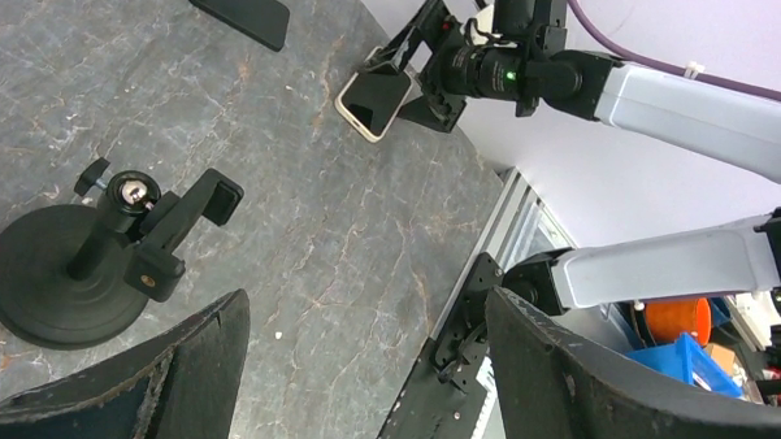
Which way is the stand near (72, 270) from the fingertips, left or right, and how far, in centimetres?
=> Left by 21.7 centimetres.
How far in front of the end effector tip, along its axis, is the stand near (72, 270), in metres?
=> About 0.133 metres.
